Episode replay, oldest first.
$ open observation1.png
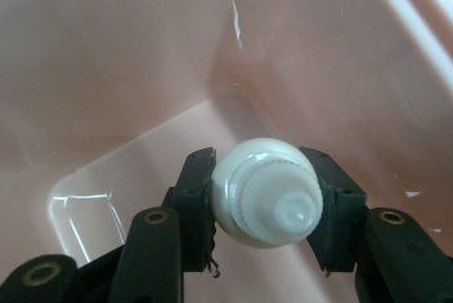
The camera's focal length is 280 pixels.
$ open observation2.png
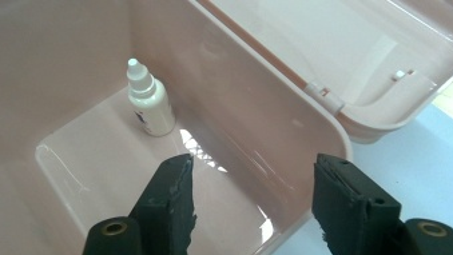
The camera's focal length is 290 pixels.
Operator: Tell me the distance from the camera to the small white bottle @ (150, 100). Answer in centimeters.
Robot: 22.7 cm
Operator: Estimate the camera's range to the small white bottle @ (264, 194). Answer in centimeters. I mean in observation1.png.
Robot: 7.2 cm
